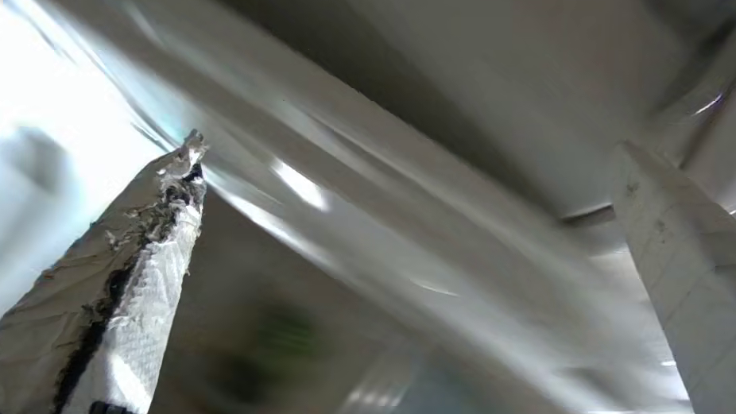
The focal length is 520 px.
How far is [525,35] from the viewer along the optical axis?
0.670ft

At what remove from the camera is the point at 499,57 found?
20.8 centimetres

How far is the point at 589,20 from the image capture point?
20.0 cm

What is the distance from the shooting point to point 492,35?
0.678ft

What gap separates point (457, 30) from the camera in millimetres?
209
